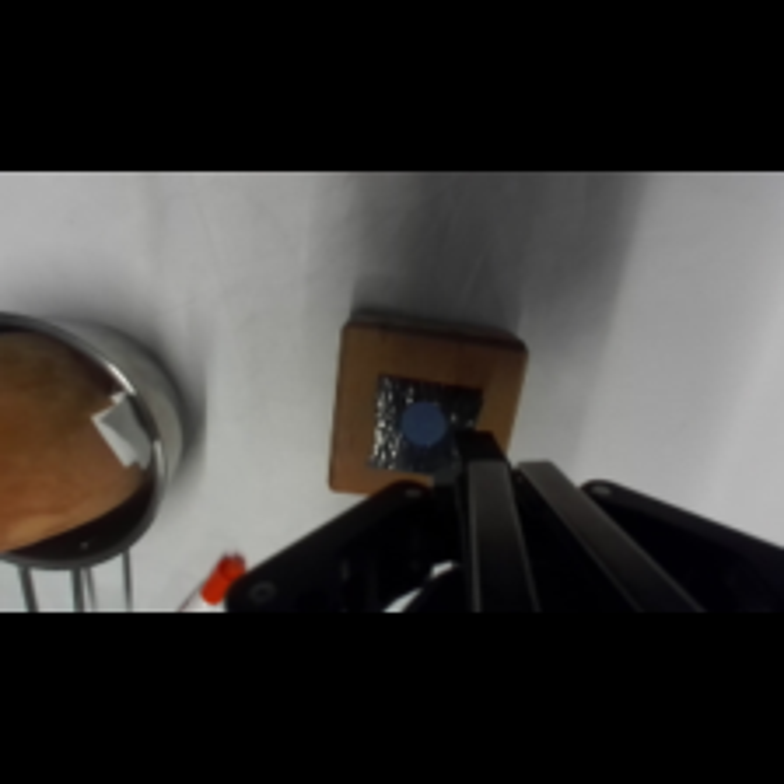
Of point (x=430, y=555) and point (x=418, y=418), point (x=418, y=418) is lower.
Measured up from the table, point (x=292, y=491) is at 0.000m.
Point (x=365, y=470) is 0.038m above the table.
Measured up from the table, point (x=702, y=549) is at 0.153m.
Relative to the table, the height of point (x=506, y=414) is 0.039m.
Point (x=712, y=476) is 0.000m above the table.
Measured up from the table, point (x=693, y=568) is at 0.153m.
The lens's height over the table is 0.231m.
